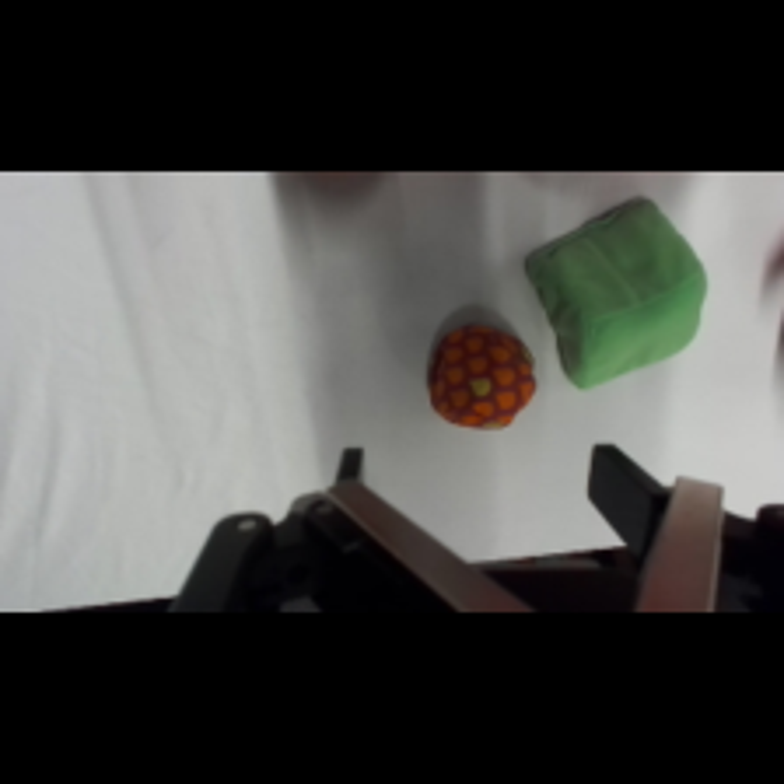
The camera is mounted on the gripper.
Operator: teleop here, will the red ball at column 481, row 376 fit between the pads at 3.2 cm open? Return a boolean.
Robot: false
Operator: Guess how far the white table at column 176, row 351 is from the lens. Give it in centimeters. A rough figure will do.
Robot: 29 cm
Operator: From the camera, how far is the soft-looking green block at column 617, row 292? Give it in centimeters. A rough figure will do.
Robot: 25 cm
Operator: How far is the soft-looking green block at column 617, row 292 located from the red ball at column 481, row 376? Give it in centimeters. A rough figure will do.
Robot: 9 cm
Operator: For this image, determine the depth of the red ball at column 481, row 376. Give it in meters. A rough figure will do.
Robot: 0.24 m
